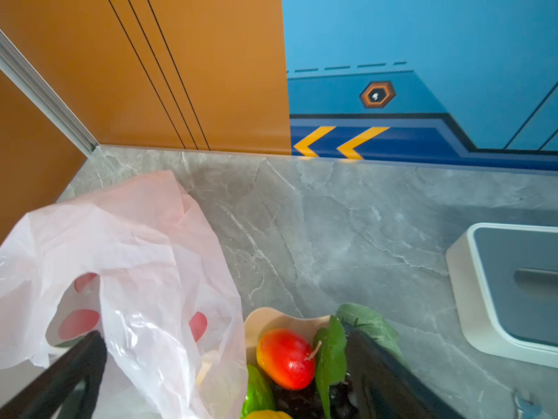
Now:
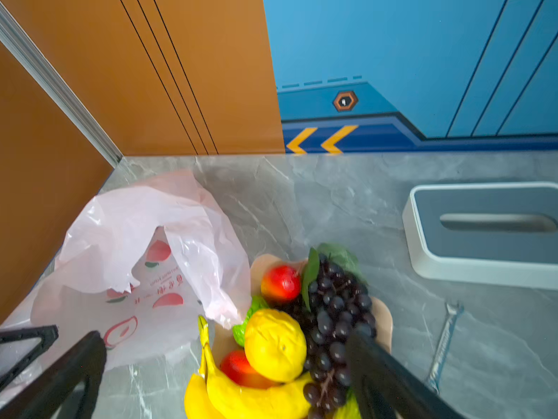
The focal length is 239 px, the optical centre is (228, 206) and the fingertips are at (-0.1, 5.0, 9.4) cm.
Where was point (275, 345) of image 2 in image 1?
out of view
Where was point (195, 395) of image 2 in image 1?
out of view
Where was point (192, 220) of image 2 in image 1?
[150, 271]
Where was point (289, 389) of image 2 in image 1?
out of view
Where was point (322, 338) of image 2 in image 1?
out of view
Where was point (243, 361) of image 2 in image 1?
out of view
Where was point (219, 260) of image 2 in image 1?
[189, 357]
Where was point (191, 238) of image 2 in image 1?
[143, 317]
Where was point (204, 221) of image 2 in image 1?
[169, 275]
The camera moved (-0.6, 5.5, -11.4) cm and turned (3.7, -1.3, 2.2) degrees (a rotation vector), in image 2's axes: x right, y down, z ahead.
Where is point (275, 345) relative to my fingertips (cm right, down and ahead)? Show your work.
Same point in image 1: out of view, so can't triangulate
Depth by eye: about 25.8 cm
Right of the camera: about 5.1 cm
Down from the camera: about 14.1 cm
From the fingertips = (right, down, depth) - fingertips = (5.1, 14.1, 25.8) - (-0.1, 5.0, 9.4) = (5.2, 9.1, 16.4) cm
Between the fingers? no
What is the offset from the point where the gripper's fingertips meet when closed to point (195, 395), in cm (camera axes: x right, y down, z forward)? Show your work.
Same point in image 1: out of view, so can't triangulate
Depth by eye: about 28.1 cm
Right of the camera: about -3.9 cm
Down from the camera: about 20.8 cm
From the fingertips = (right, down, depth) - fingertips = (-3.9, 20.8, 28.1) - (-0.1, 5.0, 9.4) = (-3.8, 15.8, 18.7) cm
Between the fingers? no
